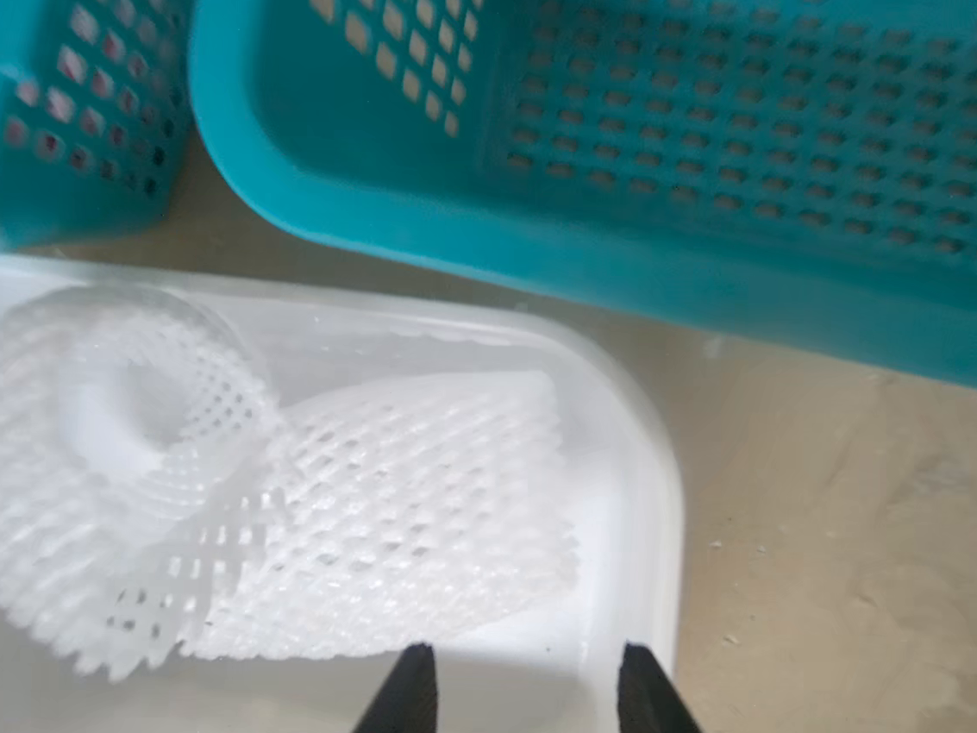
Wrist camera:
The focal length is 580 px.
you're the gripper. is the teal basket at (774, 282) less than 3.4 centimetres from your fingertips?
no
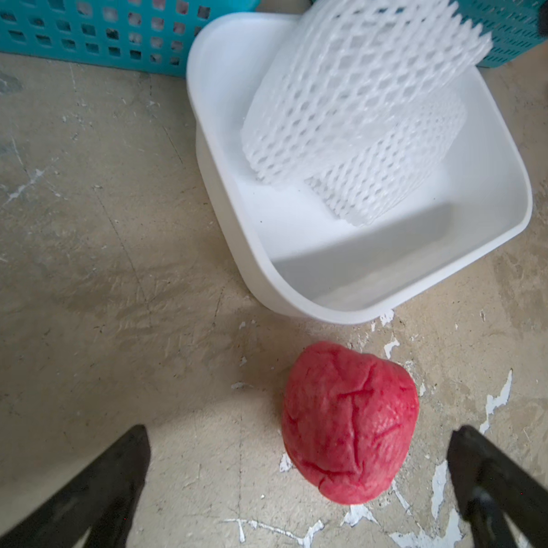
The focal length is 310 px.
you're the gripper. is the white tub at (340, 271) less than 6 centimetres from your fingertips?
no
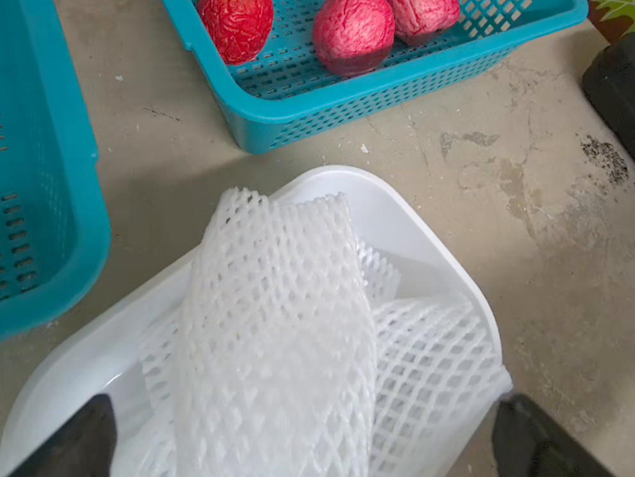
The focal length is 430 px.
you're the gripper. is the white tray at (369, 196) less than 40 centimetres from your fingertips?
yes
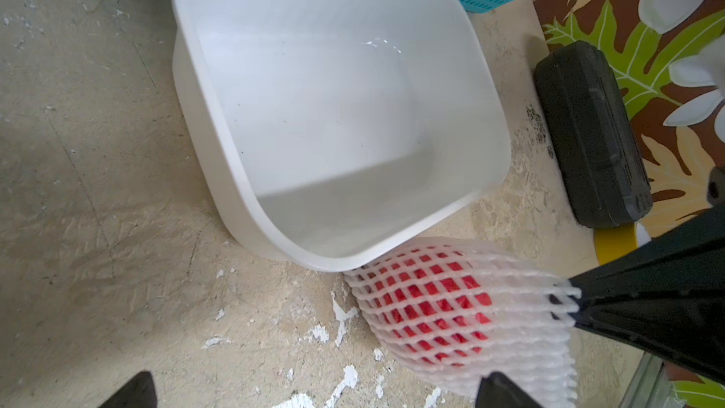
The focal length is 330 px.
you're the gripper. is the red apple less than 7 centimetres from your fingertips?
no
